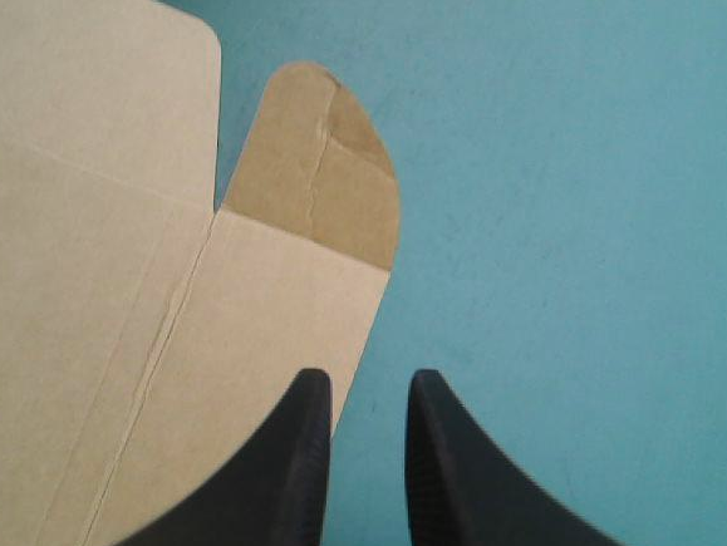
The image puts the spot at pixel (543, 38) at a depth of 36.2 cm.
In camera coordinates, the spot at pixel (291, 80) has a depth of 34.0 cm.
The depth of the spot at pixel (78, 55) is 32.5 cm.
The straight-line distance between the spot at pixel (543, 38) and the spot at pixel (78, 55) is 25.9 cm.
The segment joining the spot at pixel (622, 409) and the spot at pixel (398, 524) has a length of 14.0 cm.
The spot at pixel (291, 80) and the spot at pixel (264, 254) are 9.8 cm apart.
